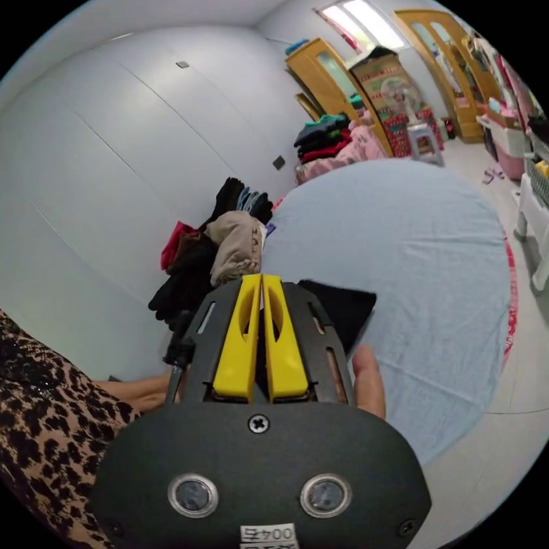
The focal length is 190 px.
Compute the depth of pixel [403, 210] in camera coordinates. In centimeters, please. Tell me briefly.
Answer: In this image, the depth of pixel [403, 210] is roughly 52.2 centimeters.
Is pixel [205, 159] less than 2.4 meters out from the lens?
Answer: Yes.
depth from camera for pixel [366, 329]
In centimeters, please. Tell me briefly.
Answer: Relative to the camera, pixel [366, 329] sits at a depth of 37.9 centimeters.
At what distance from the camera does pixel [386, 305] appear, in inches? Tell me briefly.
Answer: Pixel [386, 305] lies at roughly 15.1 inches from the camera.
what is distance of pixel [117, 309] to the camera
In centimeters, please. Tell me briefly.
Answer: Pixel [117, 309] sits 95.6 centimeters from the camera.
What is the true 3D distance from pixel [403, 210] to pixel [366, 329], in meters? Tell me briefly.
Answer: Going straight from pixel [403, 210] to pixel [366, 329] covers 0.430 meters.
